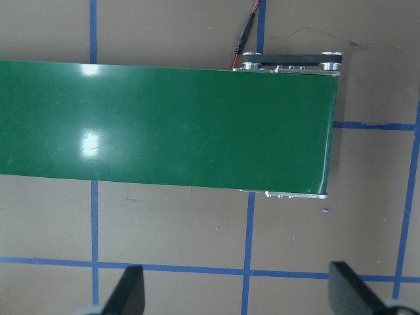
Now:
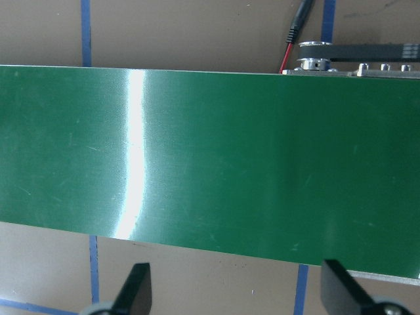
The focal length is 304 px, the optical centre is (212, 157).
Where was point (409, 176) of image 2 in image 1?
[307, 131]
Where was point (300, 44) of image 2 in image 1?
[243, 54]
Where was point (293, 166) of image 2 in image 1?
[240, 127]
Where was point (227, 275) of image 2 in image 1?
[198, 217]
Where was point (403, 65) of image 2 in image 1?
[301, 66]
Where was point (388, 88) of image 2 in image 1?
[292, 79]
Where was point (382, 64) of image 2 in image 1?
[290, 66]
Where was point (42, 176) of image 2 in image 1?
[66, 141]
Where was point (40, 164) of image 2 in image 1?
[65, 132]
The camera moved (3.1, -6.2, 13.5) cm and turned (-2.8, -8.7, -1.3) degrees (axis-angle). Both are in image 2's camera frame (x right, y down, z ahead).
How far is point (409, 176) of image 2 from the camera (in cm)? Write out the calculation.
Same point in image 1: (307, 131)
Lens distortion: small
With the camera's turn undone = (307, 131) rotated by (2.8, 8.7, 1.3) degrees = (362, 117)
Shift in y = 117 - 176 = -59 px
Pixels from centre = 117 - 157 = -40 px
Depth = (focal length * move down - pixels from centre * move ahead) / shift = (304 * (-6.2) - (-40) * 13.5) / (-59) = (-1884.8 - (-540)) / (-59) = -1344.8 / (-59) = 22.8 cm
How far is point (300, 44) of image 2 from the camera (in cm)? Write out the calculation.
Same point in image 1: (243, 54)
Lens distortion: small
With the camera's turn undone = (243, 54) rotated by (2.8, 8.7, 1.3) degrees = (294, 35)
Shift in y = 35 - 44 = -9 px, too small to triangulate
Depth: about 24.8 cm
